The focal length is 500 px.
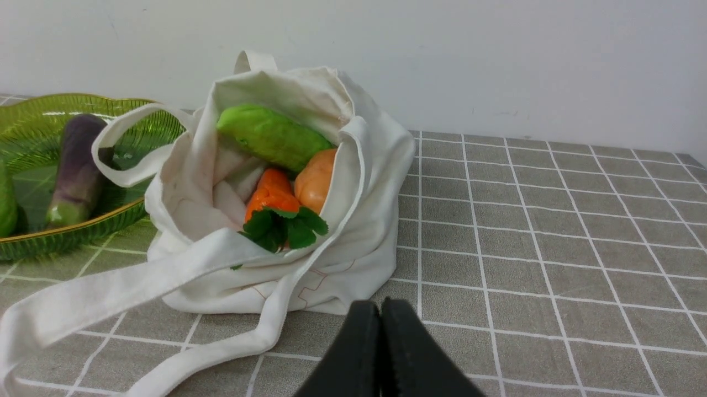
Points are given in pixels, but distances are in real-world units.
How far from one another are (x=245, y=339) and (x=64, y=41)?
431mm

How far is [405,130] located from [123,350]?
0.264m

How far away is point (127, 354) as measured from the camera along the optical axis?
325mm

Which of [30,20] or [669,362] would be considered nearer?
[669,362]

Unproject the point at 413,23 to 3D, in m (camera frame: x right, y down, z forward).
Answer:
(0.061, -0.185, 0.519)

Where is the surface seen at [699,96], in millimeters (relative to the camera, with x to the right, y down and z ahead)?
(382, -118, 554)

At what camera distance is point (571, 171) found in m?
0.547

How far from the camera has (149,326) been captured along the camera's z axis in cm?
34.4

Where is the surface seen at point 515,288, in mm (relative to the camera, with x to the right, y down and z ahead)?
(127, 67, 393)

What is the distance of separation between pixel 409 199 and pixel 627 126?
294mm

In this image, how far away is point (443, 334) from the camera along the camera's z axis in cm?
35.2

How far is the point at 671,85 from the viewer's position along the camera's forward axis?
54.8cm

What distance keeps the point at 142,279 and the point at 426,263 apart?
222 mm

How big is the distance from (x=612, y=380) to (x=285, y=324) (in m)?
0.282

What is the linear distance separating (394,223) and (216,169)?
0.153 metres

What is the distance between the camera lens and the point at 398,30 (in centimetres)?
52.3

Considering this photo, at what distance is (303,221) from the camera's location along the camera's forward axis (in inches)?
13.14

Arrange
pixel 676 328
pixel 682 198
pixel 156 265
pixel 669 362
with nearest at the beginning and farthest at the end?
pixel 669 362 → pixel 156 265 → pixel 676 328 → pixel 682 198

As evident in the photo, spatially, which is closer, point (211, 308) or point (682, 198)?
point (211, 308)

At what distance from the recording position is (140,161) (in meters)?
0.438

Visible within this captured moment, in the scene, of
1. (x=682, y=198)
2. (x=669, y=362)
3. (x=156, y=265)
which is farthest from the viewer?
(x=682, y=198)

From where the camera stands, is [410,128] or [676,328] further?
[410,128]

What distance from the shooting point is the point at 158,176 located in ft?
1.101
